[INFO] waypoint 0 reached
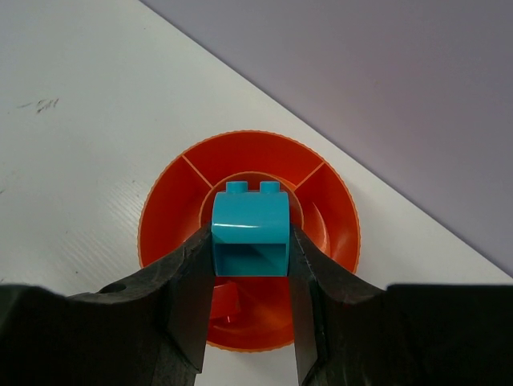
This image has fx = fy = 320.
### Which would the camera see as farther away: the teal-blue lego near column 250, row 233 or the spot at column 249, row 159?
the spot at column 249, row 159

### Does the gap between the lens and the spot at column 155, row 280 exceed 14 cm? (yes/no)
no

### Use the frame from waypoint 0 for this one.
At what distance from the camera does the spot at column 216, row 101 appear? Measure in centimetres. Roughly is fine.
around 35 cm

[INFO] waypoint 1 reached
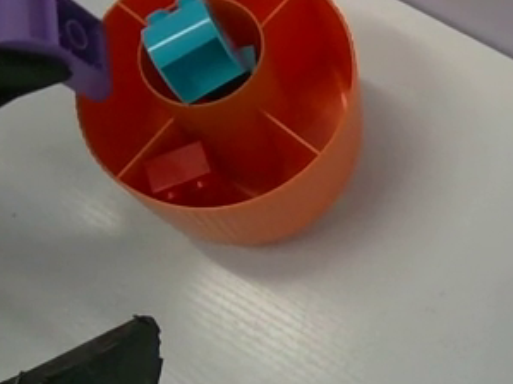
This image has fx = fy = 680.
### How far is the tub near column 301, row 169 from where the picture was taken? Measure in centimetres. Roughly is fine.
around 37 cm

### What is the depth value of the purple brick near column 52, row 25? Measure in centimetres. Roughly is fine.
around 31 cm

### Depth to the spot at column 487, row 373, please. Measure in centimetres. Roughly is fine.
around 37 cm

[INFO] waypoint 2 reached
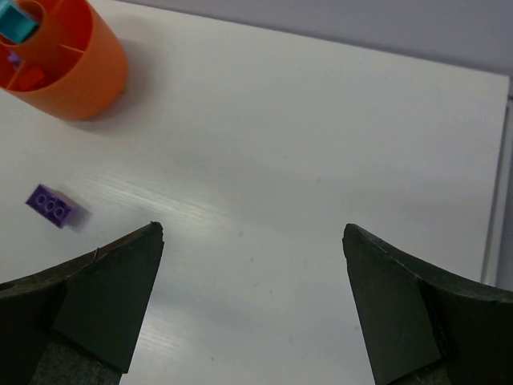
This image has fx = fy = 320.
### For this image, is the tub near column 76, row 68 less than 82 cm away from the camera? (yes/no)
yes

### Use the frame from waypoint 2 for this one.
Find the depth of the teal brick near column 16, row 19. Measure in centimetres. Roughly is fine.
around 33 cm

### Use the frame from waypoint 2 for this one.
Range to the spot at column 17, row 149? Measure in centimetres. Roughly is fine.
around 45 cm

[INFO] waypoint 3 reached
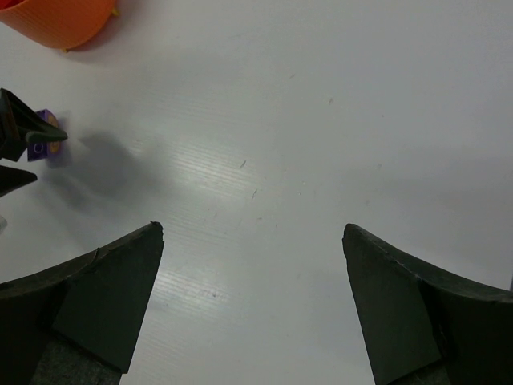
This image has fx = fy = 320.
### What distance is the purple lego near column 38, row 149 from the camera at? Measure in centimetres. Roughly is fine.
around 38 cm

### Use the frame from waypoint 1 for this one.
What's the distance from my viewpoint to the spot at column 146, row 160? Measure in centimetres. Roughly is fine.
around 37 cm

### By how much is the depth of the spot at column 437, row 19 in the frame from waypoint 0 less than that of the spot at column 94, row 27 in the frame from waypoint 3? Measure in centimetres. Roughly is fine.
20 cm

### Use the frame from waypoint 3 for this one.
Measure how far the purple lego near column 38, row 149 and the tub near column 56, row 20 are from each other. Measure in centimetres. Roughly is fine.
around 15 cm

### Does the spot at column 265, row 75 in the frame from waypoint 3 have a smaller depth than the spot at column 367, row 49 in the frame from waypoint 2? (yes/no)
yes

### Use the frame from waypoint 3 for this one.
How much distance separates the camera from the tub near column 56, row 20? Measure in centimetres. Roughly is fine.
around 35 cm

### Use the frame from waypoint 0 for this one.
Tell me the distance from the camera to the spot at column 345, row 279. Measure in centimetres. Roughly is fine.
around 8 cm

